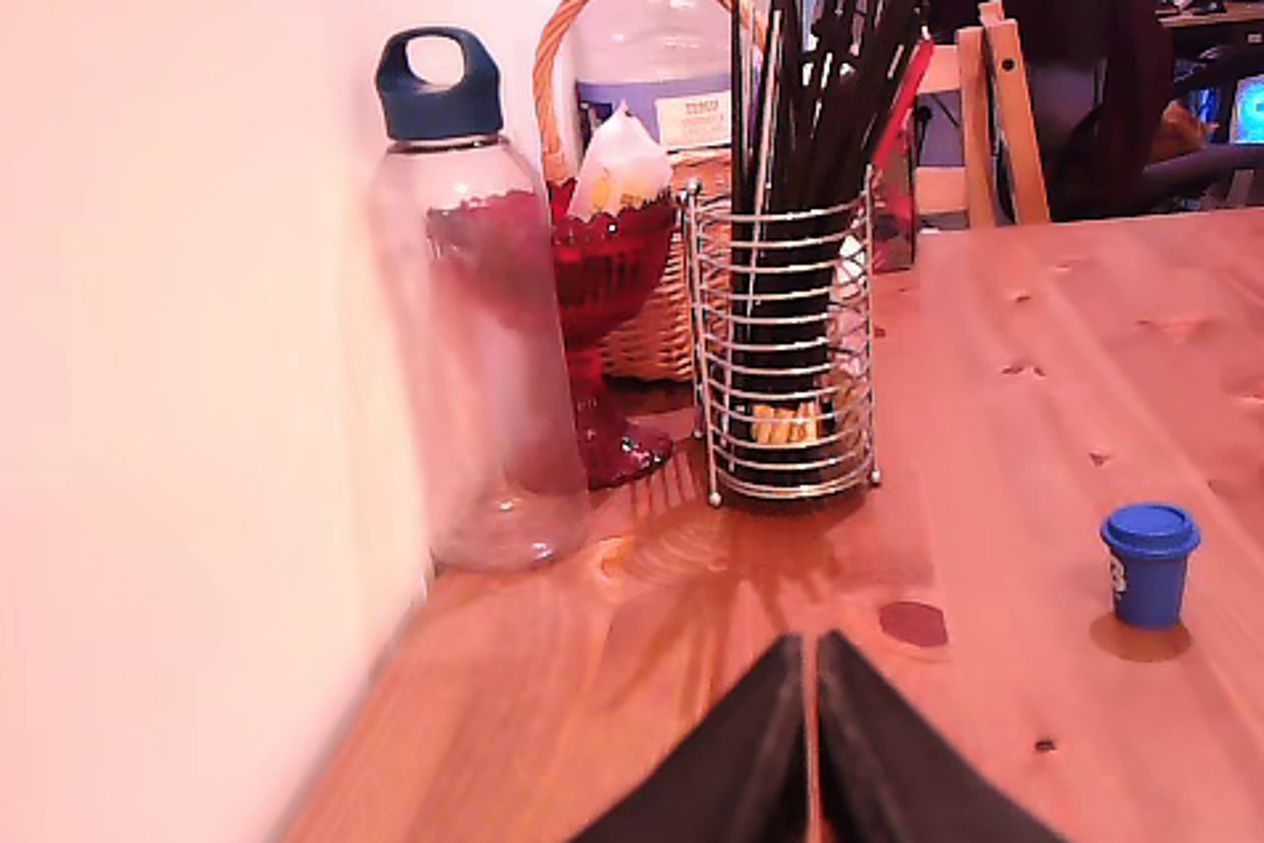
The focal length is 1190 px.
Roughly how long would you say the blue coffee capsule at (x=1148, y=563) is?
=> approximately 5.5 cm
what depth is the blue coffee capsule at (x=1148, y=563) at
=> approximately 48.9 cm
